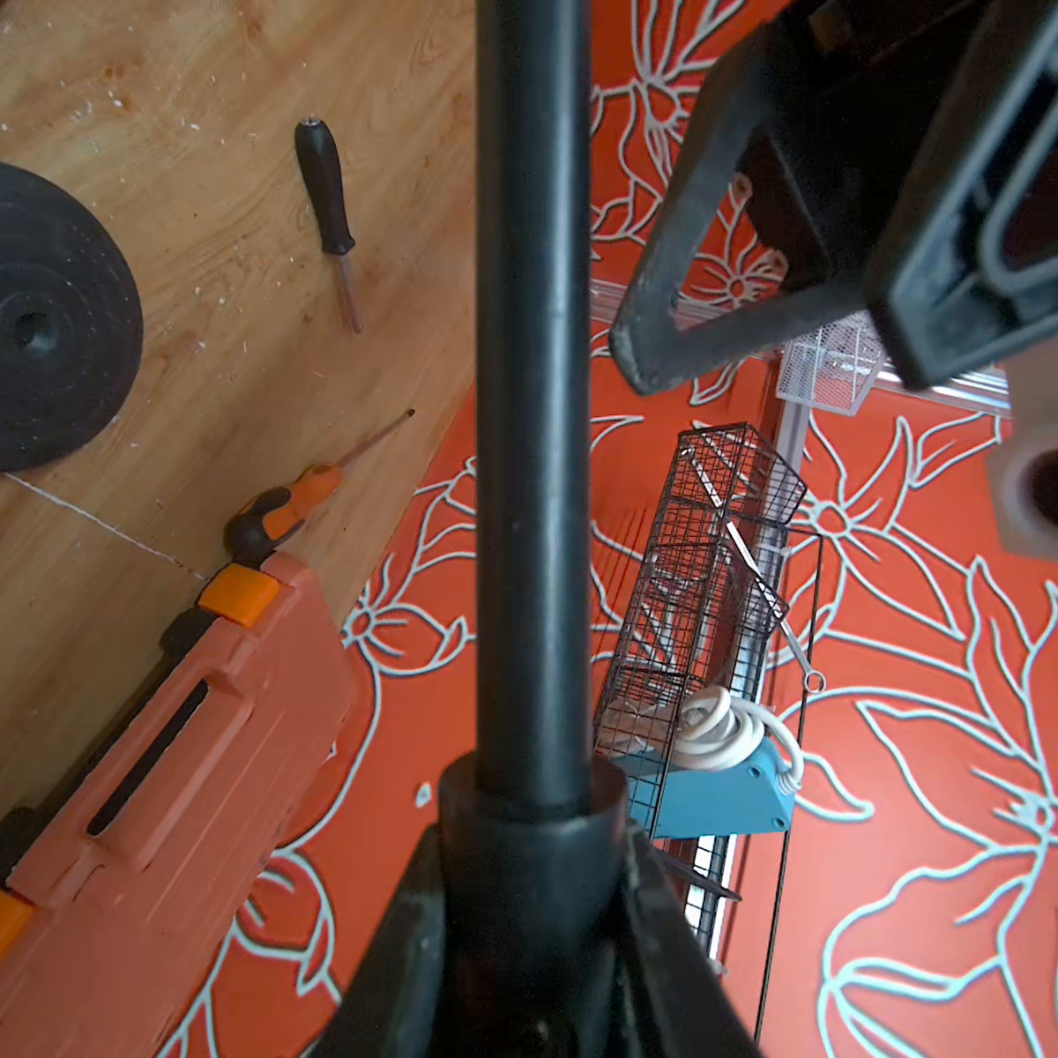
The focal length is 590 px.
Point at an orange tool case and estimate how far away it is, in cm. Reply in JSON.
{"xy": [54, 957], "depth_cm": 28.4}
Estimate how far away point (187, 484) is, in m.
0.358
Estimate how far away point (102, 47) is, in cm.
25.2
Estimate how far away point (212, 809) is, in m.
0.373
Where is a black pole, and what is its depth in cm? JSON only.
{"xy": [518, 604], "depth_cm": 7.8}
